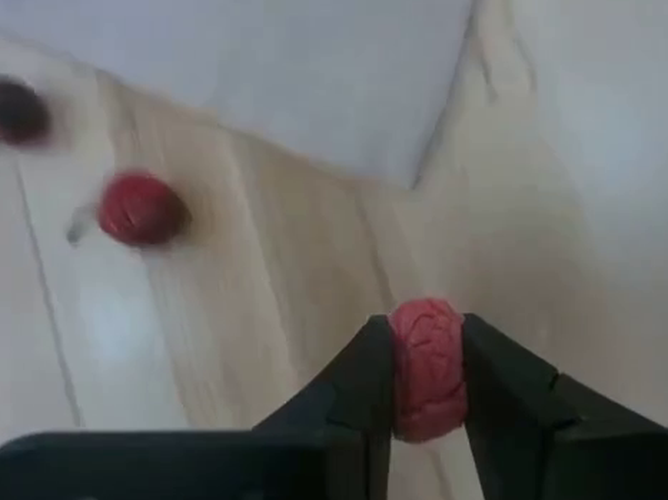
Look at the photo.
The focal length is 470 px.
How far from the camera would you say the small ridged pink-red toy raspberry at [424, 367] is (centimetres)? Around 8.7 cm.
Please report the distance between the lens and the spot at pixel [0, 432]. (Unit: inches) Around 7.5 in.
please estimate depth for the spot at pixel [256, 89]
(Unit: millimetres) Around 143 mm.
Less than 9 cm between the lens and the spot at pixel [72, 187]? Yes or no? No.
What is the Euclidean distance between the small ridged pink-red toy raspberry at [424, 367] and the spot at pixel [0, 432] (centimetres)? Around 18.3 cm.
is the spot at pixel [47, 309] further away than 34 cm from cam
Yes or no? No.
